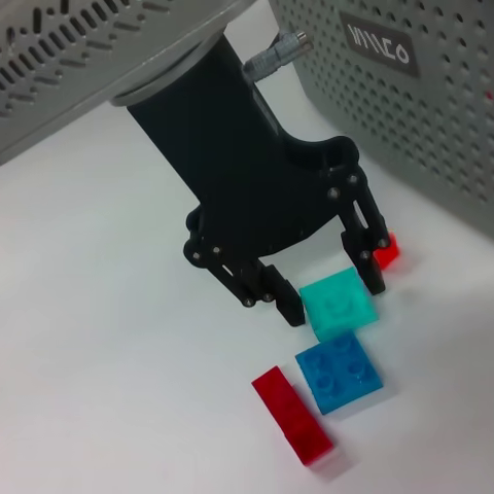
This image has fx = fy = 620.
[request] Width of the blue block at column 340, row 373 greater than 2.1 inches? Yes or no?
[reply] No
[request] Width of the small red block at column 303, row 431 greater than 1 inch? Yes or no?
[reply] No
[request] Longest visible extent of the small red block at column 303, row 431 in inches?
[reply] 1.9 inches
